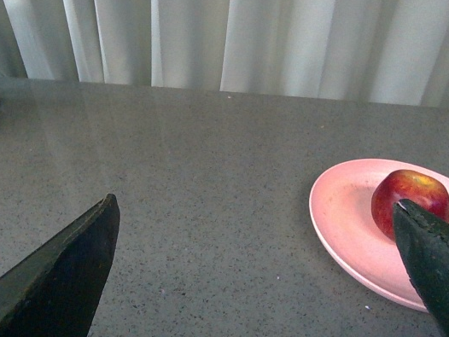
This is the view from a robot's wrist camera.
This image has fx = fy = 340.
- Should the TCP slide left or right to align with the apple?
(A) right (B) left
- (A) right
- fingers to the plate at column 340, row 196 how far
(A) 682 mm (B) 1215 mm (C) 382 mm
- (C) 382 mm
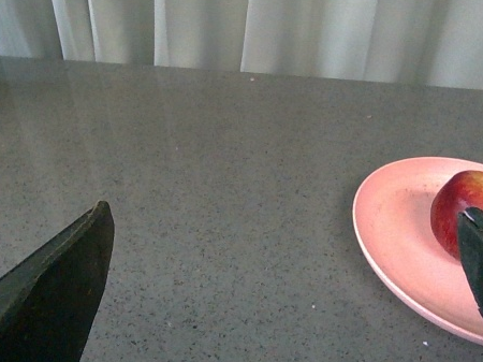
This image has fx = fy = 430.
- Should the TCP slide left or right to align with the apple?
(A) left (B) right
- (B) right
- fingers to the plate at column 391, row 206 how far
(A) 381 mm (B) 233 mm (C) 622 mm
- (A) 381 mm
